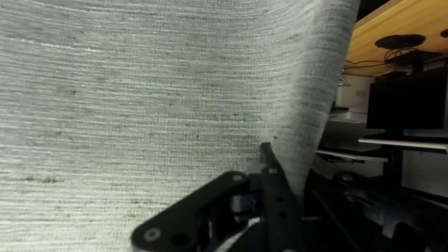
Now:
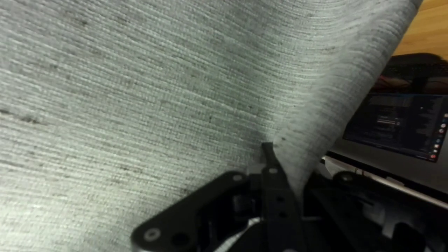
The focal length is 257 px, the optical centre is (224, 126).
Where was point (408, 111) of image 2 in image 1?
out of view
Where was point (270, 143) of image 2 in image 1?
moved
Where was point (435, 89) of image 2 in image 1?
out of view
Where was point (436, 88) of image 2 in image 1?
out of view
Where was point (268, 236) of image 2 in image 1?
on the gripper
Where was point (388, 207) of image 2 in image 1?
on the gripper
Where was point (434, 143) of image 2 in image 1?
out of view
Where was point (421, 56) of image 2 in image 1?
out of view
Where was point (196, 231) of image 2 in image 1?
on the gripper
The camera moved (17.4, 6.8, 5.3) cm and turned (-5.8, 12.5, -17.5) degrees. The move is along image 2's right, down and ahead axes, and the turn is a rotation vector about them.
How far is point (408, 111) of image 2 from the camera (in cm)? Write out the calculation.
Same point in image 1: out of view, so can't triangulate
Depth: about 124.5 cm
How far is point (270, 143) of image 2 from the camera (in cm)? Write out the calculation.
Same point in image 1: it moved, so can't triangulate
Depth: about 16.5 cm
